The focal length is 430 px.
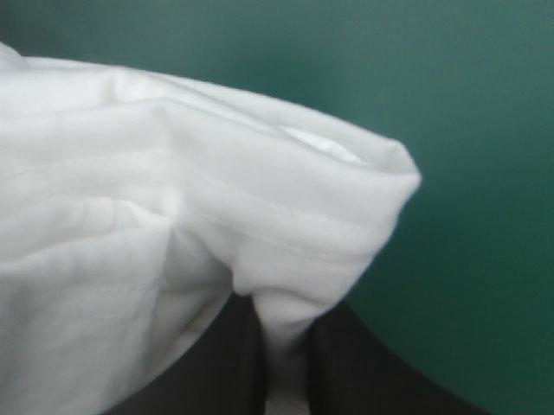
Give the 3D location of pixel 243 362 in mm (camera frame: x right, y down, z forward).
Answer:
(-6, 30, 75)

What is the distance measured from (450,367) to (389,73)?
0.114 m

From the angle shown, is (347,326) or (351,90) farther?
(351,90)

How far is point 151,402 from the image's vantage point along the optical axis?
0.204ft

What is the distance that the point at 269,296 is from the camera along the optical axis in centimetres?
9.7

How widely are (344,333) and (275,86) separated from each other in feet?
0.275

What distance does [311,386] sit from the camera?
3.82 inches

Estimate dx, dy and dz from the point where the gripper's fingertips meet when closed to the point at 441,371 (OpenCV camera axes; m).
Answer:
(0.062, 0.039, 0.044)

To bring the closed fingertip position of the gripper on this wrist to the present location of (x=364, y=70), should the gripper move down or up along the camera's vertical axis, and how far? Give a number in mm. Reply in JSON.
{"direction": "up", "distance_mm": 70}

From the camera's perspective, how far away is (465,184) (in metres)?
0.147

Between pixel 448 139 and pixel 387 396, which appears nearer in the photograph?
pixel 387 396

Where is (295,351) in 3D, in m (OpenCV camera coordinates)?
(0.004, 0.037, 0.098)

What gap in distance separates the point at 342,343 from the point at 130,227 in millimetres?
63

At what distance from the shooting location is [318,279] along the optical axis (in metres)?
0.091

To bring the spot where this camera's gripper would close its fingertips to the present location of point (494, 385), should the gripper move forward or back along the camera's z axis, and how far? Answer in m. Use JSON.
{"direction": "forward", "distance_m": 0.045}

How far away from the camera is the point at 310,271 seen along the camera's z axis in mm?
92

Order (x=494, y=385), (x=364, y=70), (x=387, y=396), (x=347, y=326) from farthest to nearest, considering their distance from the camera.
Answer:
(x=494, y=385) → (x=364, y=70) → (x=347, y=326) → (x=387, y=396)

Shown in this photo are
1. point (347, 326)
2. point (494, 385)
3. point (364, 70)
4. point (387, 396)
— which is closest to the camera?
point (387, 396)

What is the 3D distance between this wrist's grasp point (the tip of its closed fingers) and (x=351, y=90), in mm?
70

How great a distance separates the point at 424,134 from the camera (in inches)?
5.62

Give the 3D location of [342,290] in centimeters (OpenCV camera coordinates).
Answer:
(1.4, 2.2, 9.2)

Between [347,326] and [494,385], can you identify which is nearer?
[347,326]

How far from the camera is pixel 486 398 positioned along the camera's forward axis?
0.169m

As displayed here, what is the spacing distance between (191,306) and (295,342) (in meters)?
0.036

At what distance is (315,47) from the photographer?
0.136 meters

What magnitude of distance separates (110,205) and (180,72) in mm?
51
